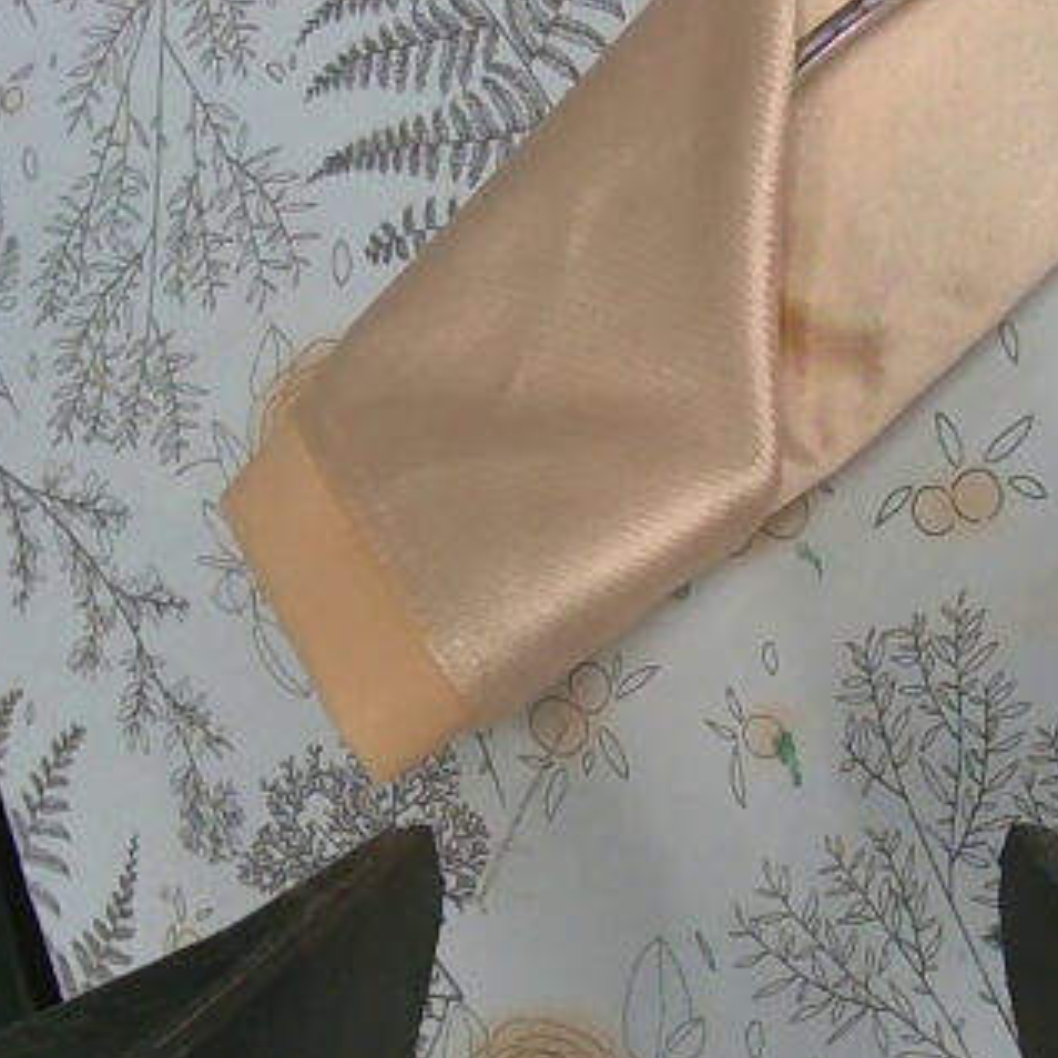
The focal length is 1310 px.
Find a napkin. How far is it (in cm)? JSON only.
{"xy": [730, 257], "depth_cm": 22.2}
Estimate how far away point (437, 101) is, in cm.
26.7
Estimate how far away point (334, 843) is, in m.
0.275
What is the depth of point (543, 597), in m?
0.223
